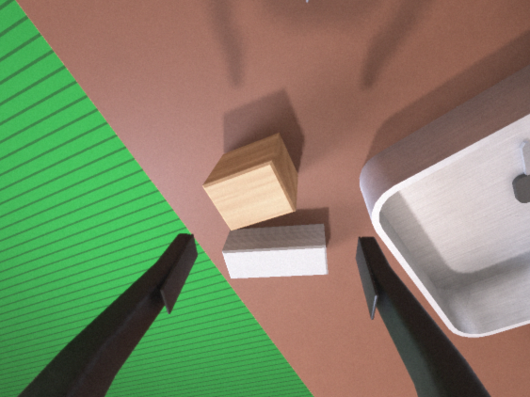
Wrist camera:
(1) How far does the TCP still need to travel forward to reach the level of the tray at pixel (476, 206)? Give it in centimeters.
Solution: 8.4 cm
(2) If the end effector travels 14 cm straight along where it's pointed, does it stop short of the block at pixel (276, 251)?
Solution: No
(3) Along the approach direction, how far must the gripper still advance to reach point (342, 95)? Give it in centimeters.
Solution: 8.7 cm
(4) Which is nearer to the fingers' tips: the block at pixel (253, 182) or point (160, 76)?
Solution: The block at pixel (253, 182)
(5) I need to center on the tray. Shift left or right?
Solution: Right
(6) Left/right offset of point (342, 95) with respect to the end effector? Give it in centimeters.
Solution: Right: 3.7 cm
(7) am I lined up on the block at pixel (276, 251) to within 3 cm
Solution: No
